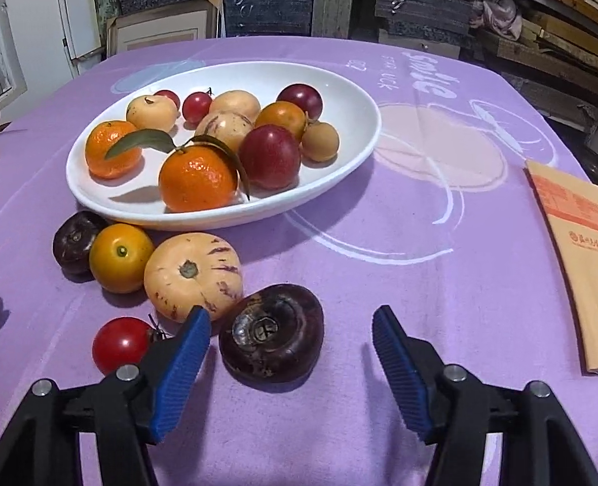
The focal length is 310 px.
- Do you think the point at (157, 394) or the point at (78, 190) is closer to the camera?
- The point at (157, 394).
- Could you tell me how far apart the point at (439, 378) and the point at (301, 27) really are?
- About 55.2 inches.
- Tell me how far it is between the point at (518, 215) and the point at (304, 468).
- About 9.0 inches.
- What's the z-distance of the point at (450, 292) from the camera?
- About 6.3 inches.
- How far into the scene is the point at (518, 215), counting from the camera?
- About 8.0 inches.
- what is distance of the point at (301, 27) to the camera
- About 43.3 inches.
